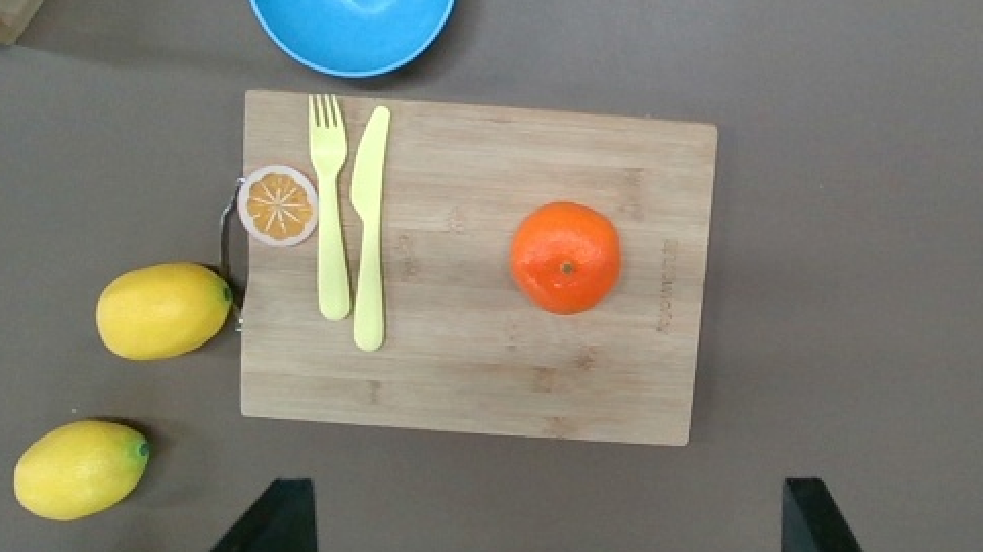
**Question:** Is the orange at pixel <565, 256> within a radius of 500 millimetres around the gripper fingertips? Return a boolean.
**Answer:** True

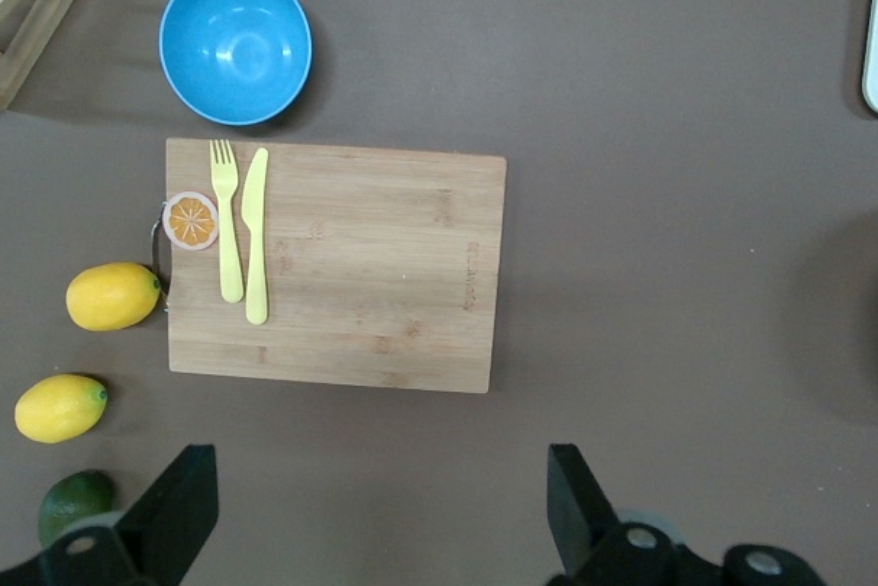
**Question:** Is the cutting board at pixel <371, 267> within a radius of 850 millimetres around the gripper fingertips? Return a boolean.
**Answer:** True

